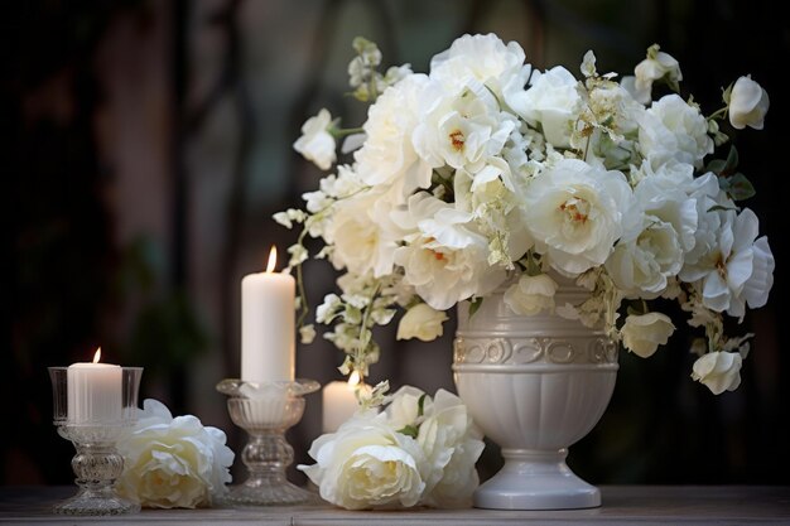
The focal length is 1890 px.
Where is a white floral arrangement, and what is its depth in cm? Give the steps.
Position in the image: (535, 201)
Endpoints: (274, 216), (755, 216)
Apparent span = 755 - 274 = 481 px
Actual span ≈ 44.6 cm
Depth = focal length × actual span / apparent span = 1890 × 44.6 / 481 = 175.2 cm
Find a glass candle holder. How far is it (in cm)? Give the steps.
Position in the image: (95, 435)
Endpoints: (96, 514), (97, 379)
Apparent span = √((97 - 96)² + (514 - 379)²) = 135 px
Actual span ≈ 12.4 cm
Depth = focal length × actual span / apparent span = 1890 × 12.4 / 135 = 173.6 cm
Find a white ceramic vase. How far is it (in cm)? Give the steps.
Position in the image: (534, 397)
Endpoints: (504, 289), (544, 508)
Apparent span = √((544 - 504)² + (508 - 289)²) = 223 px
Actual span ≈ 21.2 cm
Depth = focal length × actual span / apparent span = 1890 × 21.2 / 223 = 179.7 cm
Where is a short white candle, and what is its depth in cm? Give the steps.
Position in the image: (268, 324)
Endpoints: (266, 381), (271, 247)
Apparent span = √((271 - 266)² + (381 - 247)²) = 134 px
Actual span ≈ 13.1 cm
Depth = focal length × actual span / apparent span = 1890 × 13.1 / 134 = 184.8 cm
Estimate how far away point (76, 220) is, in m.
2.321
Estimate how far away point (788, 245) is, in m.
2.332
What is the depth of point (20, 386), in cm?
228.6
